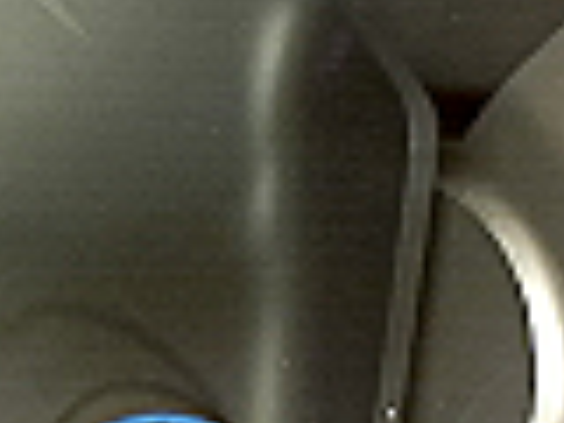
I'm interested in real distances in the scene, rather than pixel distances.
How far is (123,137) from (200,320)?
6.6 cm

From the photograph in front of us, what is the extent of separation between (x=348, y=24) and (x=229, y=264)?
8.9 cm

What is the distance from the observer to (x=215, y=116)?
208mm

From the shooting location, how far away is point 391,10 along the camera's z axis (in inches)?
10.48

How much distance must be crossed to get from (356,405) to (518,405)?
5.4 centimetres

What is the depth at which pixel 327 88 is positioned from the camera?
21.0 cm

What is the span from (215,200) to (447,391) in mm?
97

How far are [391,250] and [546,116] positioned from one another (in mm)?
59

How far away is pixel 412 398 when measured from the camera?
0.717ft

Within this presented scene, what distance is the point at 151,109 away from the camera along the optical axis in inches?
7.81

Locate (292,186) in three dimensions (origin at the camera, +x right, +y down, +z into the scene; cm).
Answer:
(0.3, -0.8, 21.7)

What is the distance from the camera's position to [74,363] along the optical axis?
0.19 metres

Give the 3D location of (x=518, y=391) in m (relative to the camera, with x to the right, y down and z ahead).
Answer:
(0.066, 0.050, 0.181)

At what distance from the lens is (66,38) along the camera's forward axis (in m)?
0.18

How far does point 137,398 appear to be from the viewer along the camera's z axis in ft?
0.67

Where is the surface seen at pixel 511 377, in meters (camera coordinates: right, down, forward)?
(0.065, 0.047, 0.183)

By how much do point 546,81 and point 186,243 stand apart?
0.388 feet

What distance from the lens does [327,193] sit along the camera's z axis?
211 millimetres
